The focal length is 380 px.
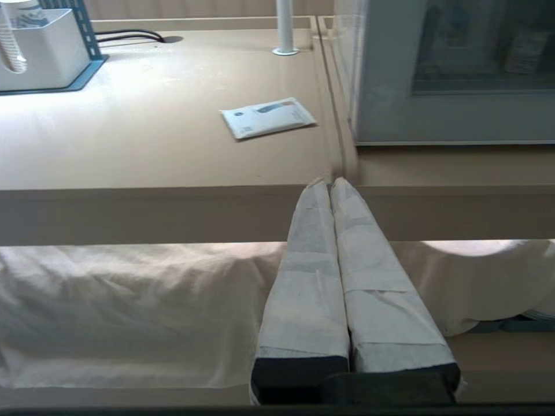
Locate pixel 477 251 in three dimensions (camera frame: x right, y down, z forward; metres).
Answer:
(0.375, 0.081, 0.689)

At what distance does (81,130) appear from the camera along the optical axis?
57.6 centimetres

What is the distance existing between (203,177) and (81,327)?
548 millimetres

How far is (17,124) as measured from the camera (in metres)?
0.602

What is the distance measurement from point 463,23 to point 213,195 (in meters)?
0.335

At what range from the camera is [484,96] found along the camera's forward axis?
44.1 centimetres

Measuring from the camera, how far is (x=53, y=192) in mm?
466

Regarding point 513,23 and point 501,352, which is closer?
point 513,23

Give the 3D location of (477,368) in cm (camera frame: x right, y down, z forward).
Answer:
(41.6, 33.4, 75.9)

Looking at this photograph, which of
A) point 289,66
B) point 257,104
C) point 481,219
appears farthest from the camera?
point 289,66

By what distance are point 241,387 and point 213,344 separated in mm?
111

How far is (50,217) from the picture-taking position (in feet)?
1.605

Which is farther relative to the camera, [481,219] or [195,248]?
[195,248]

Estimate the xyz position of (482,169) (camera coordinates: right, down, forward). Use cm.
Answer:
(25.6, -4.9, 46.2)

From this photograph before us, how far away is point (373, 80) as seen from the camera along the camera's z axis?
0.433 metres

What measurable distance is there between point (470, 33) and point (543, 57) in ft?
0.311

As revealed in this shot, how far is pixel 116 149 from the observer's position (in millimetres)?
529

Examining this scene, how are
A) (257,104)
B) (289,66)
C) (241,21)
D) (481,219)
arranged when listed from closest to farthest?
(481,219) < (257,104) < (289,66) < (241,21)

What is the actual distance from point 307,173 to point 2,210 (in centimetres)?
38.0

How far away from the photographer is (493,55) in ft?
1.352

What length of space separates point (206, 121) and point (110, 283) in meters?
0.406

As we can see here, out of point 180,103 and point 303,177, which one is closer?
point 303,177

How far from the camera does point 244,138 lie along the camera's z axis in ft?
1.760
